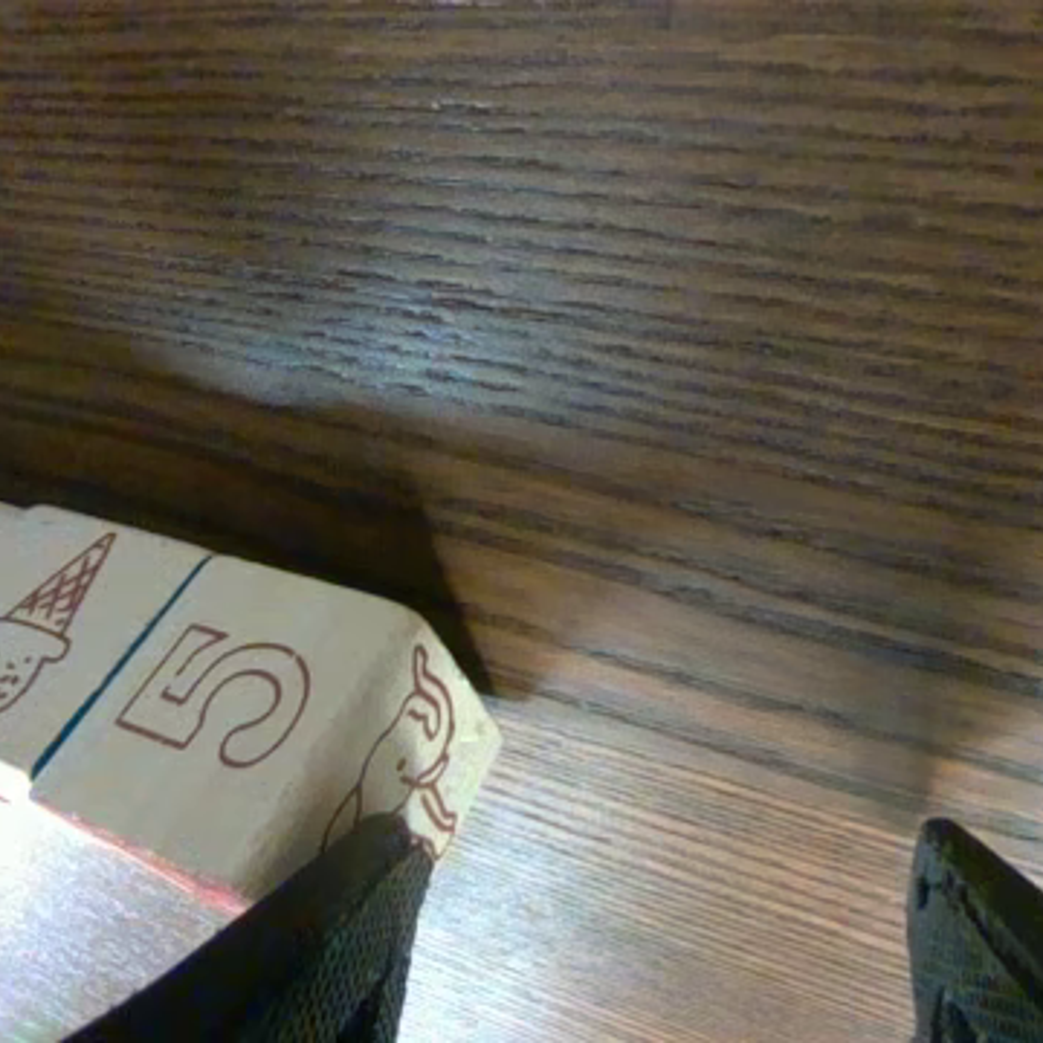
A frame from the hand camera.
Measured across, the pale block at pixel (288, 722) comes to 4 cm.
